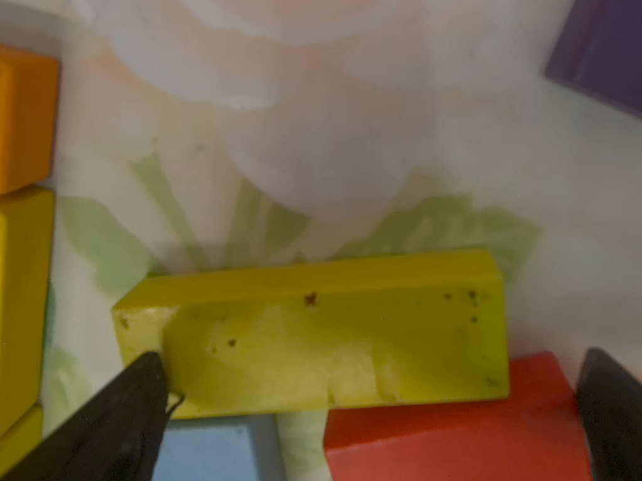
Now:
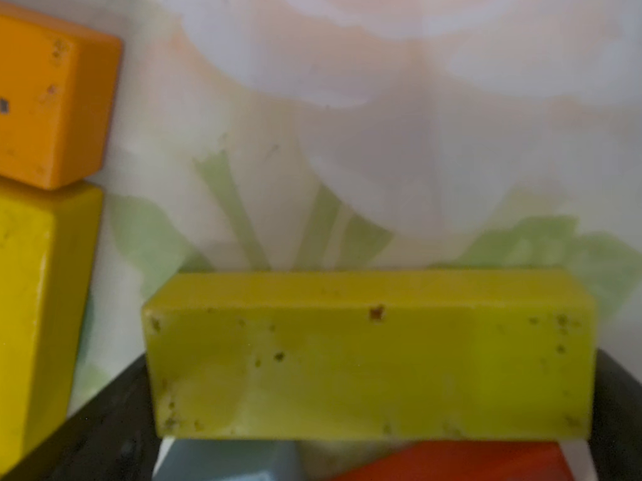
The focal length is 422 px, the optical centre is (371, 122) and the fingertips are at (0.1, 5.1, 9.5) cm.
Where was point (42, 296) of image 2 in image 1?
[1, 286]
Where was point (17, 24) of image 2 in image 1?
out of view
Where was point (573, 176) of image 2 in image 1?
[464, 158]
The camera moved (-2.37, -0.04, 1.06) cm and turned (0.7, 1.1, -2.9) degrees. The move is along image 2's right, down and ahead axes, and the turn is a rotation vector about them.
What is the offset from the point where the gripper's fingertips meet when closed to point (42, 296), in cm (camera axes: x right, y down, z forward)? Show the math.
Match in image 1: (1, 286)
Lens distortion: small
Without the rotation = (1, 286) rotated by (-0.7, -1.1, 2.9) degrees = (-24, 275)
Shift in x = -24 - 42 = -66 px
Pixels from centre = -24 - 371 = -395 px
Depth = (focal length * move right - pixels from centre * move ahead) / shift = (422 * (-2.37) - (-395) * 1.06) / (-66) = (-1000.14 - (-418.7)) / (-66) = -581.44 / (-66) = 8.8 cm
Right of the camera: about -6.9 cm
Down from the camera: about 3.4 cm
From the fingertips = (right, down, depth) - fingertips = (-6.9, 3.4, 8.8) - (0.1, 5.1, 9.5) = (-7.0, -1.7, -0.7) cm
Between the fingers? no
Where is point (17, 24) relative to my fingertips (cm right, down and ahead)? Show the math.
Match in image 1: out of view, so can't triangulate
Depth: about 7.8 cm
Right of the camera = (x - centre x) * depth / focal length = (17 - 371) * 7.8 / 422 = -6.5 cm
Down from the camera = (y - centre y) * depth / focal length = (24 - 122) * 7.8 / 422 = -1.8 cm
From the fingertips = (right, down, depth) - fingertips = (-6.5, -1.8, 7.8) - (0.1, 5.1, 9.5) = (-6.6, -6.9, -1.7) cm
Between the fingers? no
